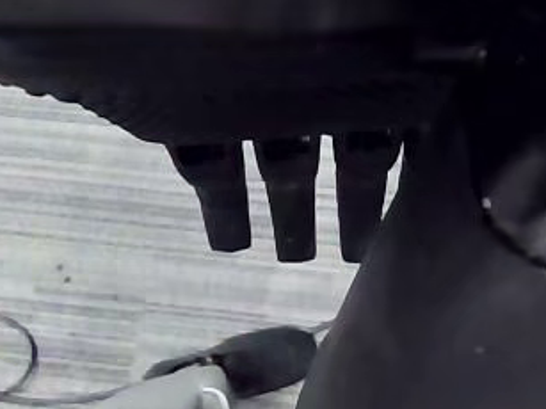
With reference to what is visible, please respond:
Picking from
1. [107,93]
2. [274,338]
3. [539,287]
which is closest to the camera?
[539,287]

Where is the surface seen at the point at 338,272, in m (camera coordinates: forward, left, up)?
(0.641, -0.080, -0.084)

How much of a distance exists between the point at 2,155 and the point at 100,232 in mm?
149

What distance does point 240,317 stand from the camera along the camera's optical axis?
0.633 m

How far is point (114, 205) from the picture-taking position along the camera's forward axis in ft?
2.213

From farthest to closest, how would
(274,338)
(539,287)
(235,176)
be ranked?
1. (274,338)
2. (235,176)
3. (539,287)

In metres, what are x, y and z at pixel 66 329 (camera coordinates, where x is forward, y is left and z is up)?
(0.644, 0.235, -0.147)

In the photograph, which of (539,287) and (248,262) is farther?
(248,262)

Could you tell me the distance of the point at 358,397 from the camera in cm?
6.5

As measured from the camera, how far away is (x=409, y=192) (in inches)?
2.34

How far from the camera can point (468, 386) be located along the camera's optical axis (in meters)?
0.056

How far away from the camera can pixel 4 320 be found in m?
0.652

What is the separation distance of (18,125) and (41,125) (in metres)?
0.027

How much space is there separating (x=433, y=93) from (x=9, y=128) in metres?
0.722

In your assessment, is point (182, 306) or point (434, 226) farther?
point (182, 306)

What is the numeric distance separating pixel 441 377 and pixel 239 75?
4.2 centimetres

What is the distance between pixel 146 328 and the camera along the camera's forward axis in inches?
25.09

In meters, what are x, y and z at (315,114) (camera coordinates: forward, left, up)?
(0.079, -0.006, 0.013)

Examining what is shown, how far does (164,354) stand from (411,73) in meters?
0.614

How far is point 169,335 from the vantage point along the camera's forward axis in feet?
2.079

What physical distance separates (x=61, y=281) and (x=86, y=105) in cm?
62.8

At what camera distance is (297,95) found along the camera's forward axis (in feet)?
0.237

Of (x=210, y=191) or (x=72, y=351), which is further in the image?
(x=72, y=351)
